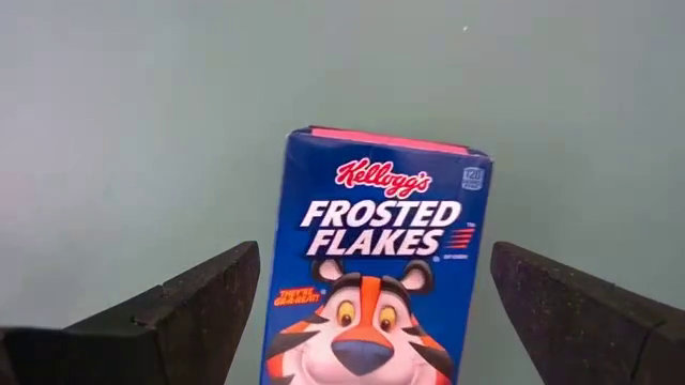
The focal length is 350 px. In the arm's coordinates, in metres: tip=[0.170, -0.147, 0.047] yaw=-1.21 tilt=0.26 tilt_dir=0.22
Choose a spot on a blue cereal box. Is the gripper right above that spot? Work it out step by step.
Blue cereal box: pixel (383, 194)
Going straight down, the gripper lands at: (375, 253)
Offset right in the picture ≈ 0.003 m
Offset up in the picture ≈ 0.019 m
Picture right, in the arm's axes = (cos(yaw), sin(yaw)) = (cos(-1.21), sin(-1.21)) = (0.353, -0.936)
Picture up, in the arm's axes = (-sin(yaw), cos(yaw)) = (0.936, 0.353)
Move = offset right * picture right + offset up * picture up = 0.003 * (0.353, -0.936) + 0.019 * (0.936, 0.353) = (0.019, 0.004) m
Goal = tip + move = (0.170, -0.147) + (0.019, 0.004) = (0.189, -0.143) m
Length of the move = sqrt(0.019^2 + 0.004^2) = 0.019 m
Lined up (within 0.02 m)? 0.019 < 0.02, so yes
